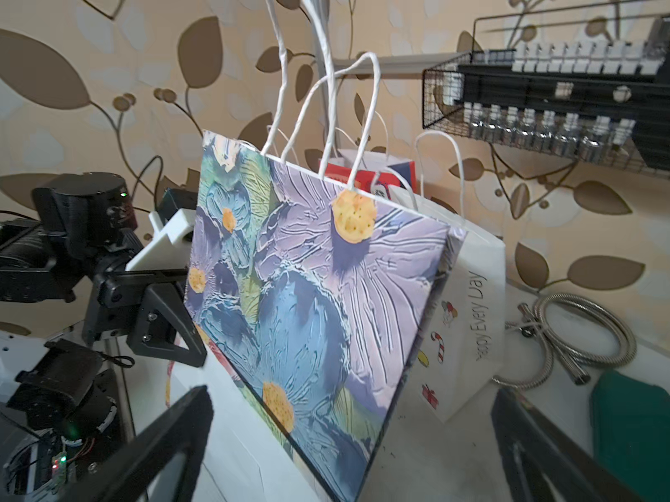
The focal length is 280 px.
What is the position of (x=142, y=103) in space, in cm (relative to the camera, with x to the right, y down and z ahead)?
(-41.6, -30.0, 63.3)

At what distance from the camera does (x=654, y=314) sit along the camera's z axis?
0.47 metres

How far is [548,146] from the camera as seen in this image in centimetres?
35.1

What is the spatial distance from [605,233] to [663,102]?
0.28 metres

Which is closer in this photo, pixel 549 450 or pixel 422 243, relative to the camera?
pixel 549 450

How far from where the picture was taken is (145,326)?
0.28m

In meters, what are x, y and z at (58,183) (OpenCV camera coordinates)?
(-0.277, -0.064, 0.300)

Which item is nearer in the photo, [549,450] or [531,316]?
[549,450]

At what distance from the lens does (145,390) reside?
0.55m

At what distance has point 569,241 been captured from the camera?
51.5cm

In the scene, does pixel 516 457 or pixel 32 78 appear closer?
pixel 516 457

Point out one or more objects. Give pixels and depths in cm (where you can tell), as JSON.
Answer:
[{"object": "white bag", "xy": [465, 312]}, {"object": "coiled metal hose", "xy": [586, 331], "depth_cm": 48.9}]

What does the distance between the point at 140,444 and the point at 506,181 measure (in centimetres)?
64.5

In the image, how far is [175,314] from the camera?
267 millimetres

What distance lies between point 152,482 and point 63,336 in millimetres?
863

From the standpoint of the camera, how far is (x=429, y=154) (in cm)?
64.7

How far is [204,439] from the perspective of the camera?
0.315 feet

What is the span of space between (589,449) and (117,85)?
99.4 cm
